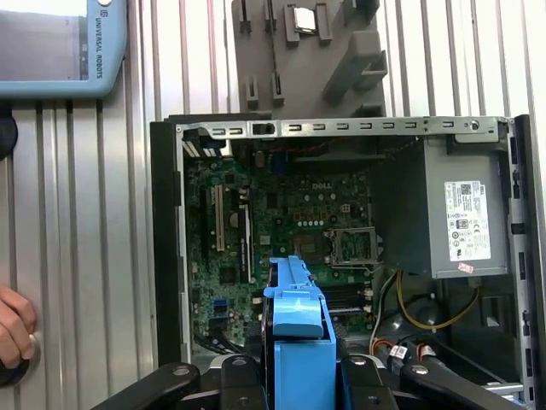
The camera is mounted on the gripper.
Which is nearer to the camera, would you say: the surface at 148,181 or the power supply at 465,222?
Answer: power supply at 465,222
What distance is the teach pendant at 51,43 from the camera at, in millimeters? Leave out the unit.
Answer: 434
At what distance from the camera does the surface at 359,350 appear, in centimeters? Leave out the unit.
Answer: 46.0
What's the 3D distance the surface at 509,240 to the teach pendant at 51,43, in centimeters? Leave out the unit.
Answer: 58.2
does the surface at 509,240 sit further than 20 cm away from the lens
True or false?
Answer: true
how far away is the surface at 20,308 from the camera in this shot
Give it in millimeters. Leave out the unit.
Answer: 419
